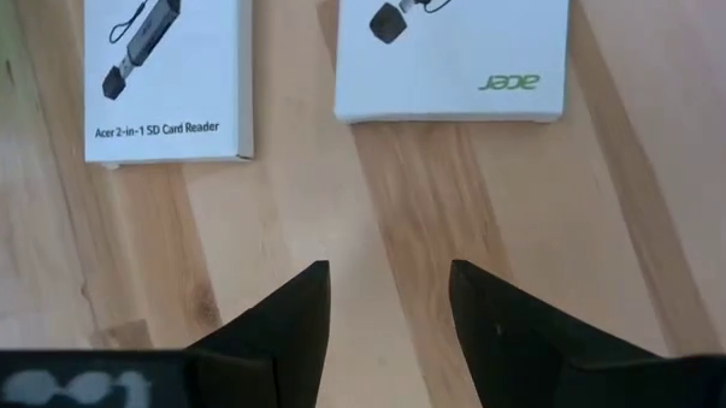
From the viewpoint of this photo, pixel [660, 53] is 14.2 cm away.
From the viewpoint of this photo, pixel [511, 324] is 7.2 cm away.
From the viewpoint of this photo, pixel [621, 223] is 14.4 cm away.
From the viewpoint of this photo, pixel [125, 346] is 19.9 cm away.
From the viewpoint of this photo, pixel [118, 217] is 20.0 cm away.
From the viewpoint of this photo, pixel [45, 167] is 21.2 cm away.
